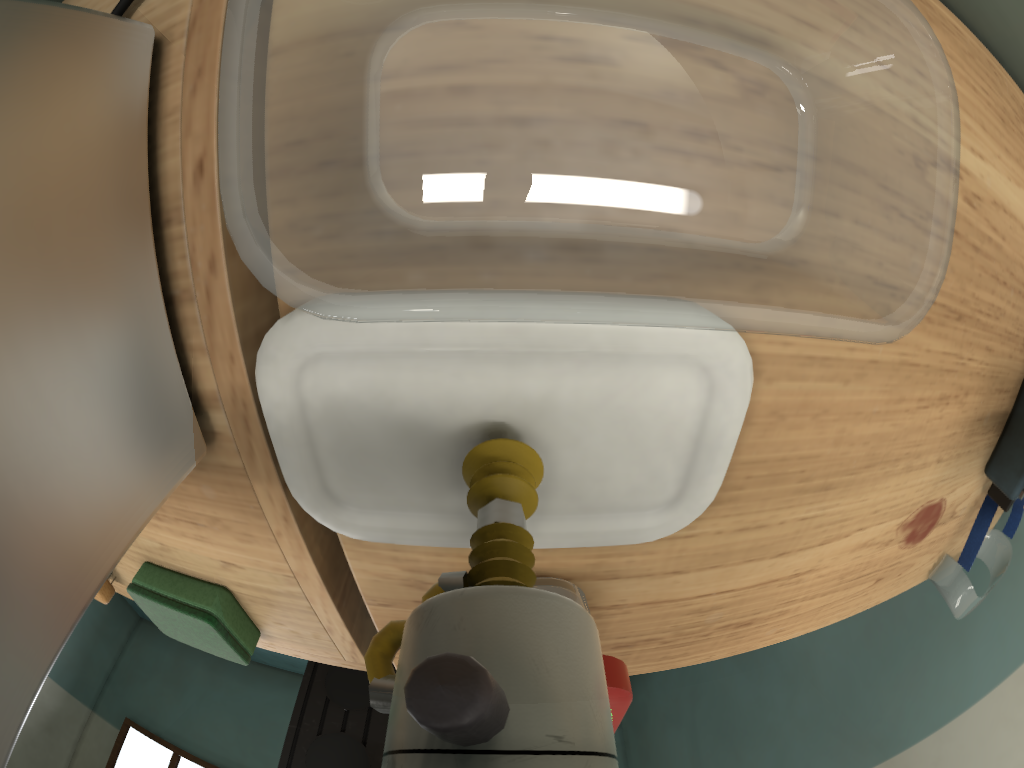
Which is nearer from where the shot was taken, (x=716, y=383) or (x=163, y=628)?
(x=716, y=383)

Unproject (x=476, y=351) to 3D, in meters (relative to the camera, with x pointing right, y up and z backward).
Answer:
(-0.010, 0.009, -0.117)

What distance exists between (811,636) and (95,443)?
3.786ft

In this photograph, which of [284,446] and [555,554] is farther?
[555,554]

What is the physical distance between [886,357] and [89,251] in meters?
0.309

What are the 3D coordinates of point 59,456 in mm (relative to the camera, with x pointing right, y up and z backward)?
(-126, -20, -61)

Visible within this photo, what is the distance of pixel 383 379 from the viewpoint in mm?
122

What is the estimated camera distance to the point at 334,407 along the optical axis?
0.126 m

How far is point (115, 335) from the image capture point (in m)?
0.085

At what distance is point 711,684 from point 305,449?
1.548 metres

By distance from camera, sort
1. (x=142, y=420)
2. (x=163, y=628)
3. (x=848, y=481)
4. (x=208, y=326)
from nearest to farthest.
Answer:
(x=142, y=420) < (x=208, y=326) < (x=848, y=481) < (x=163, y=628)

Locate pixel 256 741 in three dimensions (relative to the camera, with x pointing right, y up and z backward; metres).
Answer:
(-1.561, -2.184, -1.439)

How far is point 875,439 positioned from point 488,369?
0.206 m

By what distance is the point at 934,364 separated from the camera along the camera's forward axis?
5.31 inches

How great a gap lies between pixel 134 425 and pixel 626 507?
0.595 ft

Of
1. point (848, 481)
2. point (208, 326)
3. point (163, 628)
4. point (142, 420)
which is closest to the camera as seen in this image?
point (142, 420)

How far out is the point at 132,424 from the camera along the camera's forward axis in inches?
3.68

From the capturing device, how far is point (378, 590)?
0.627ft

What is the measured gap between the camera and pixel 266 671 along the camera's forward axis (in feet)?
6.284

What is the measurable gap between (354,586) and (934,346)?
37.8cm

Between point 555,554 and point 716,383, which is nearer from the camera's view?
point 716,383

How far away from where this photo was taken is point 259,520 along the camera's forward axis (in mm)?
169

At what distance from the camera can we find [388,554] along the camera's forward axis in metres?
0.177
